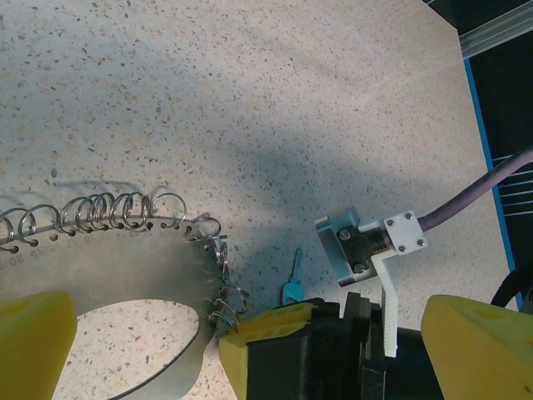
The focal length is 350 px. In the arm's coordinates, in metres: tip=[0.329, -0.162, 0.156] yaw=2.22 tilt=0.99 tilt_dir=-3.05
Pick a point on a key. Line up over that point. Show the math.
Key: pixel (292, 295)
Spot straight below the gripper: (91, 302)
Error right in the picture ≈ 0.157 m
Error up in the picture ≈ 0.005 m
Picture right, in the arm's axes = (cos(yaw), sin(yaw)) = (cos(2.22), sin(2.22)) = (-0.605, 0.797)
Picture up, in the arm's axes = (-sin(yaw), cos(yaw)) = (-0.797, -0.605)
Move = error right · picture right + error up · picture up = 0.157 · (-0.605, 0.797) + 0.005 · (-0.797, -0.605) = (-0.099, 0.122) m
New position = tip + move = (0.329, -0.162) + (-0.099, 0.122) = (0.230, -0.040) m
Distance to move = √((-0.099)² + 0.122²) = 0.157 m
Lined up to begin with (within 0.02 m)? 0.157 ≥ 0.02, so no
